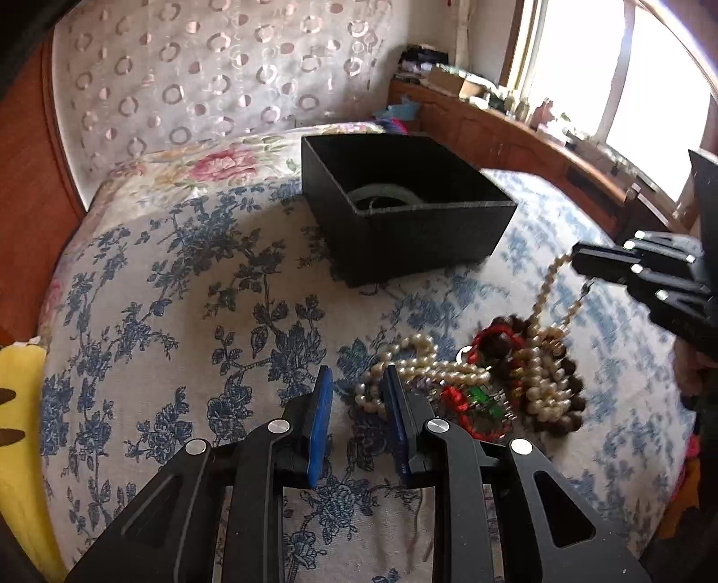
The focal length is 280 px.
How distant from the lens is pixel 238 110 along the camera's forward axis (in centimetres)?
139.4

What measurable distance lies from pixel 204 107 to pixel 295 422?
6.666 ft

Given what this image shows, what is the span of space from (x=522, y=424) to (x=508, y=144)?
1512mm

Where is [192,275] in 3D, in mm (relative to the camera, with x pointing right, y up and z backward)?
(-115, 21, -167)

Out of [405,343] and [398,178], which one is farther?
[398,178]

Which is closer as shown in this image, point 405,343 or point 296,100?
point 405,343

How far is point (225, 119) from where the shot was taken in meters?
1.40

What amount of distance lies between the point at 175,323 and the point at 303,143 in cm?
16.2

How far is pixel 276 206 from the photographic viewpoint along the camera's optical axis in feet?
0.72

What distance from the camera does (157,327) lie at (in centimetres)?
13.9

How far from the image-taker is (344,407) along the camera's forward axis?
0.419ft

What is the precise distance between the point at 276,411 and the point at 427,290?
120 mm

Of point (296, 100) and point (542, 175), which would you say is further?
point (296, 100)

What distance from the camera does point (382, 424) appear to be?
4.88 inches

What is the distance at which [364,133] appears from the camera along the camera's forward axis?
20.8cm

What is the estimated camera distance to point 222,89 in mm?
1216

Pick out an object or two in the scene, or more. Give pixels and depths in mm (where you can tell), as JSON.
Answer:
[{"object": "pearl necklace", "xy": [545, 287]}, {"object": "floral bedspread", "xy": [180, 287], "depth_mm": 159}]

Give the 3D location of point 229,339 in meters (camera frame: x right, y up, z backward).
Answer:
(-0.072, -0.019, -0.142)
